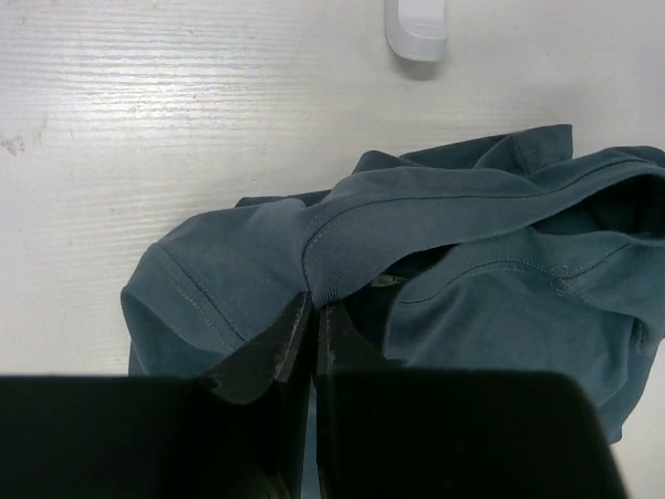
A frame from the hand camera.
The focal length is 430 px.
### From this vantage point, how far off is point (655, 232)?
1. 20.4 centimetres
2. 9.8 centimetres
1. 20.4 centimetres

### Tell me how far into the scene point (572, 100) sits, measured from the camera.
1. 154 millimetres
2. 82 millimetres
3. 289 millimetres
3. 289 millimetres

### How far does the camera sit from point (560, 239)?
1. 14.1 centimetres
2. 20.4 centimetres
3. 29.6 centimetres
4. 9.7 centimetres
2. 20.4 centimetres

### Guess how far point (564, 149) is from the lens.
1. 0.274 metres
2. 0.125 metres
1. 0.274 metres

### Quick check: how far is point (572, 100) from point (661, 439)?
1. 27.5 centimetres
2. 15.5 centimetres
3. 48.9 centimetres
1. 27.5 centimetres

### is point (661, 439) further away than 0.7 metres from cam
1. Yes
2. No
2. No

